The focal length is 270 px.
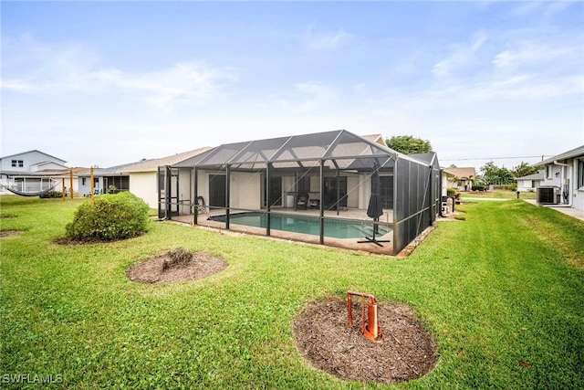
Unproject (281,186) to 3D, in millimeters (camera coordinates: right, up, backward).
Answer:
(-688, 538, -17938)

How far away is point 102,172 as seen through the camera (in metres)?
22.9

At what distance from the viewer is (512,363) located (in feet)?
7.89

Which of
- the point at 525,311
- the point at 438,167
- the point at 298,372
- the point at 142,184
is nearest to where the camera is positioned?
the point at 298,372

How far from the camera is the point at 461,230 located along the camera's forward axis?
9.04 meters

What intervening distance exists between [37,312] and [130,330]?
53.7 inches

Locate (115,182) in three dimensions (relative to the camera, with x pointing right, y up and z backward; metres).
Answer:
(-14.44, 1.04, -22.38)

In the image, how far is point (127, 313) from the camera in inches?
131

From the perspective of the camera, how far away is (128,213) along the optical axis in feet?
25.3

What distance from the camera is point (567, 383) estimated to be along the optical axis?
7.07 feet

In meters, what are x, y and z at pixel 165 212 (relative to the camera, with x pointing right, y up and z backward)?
(-5.35, -0.73, -11.58)

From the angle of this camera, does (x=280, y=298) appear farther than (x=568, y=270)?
No

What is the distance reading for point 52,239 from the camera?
281 inches

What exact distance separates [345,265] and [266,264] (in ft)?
4.92

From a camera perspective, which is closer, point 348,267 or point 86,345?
point 86,345

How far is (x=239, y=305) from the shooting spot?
3516 millimetres

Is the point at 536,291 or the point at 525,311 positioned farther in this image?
the point at 536,291

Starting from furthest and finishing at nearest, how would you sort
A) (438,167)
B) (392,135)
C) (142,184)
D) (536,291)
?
(392,135)
(142,184)
(438,167)
(536,291)

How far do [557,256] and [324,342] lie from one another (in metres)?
6.15

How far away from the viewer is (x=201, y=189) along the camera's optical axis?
1413 cm

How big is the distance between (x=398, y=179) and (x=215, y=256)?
433cm

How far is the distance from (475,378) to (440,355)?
34cm

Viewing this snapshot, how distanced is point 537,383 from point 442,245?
5.13 m
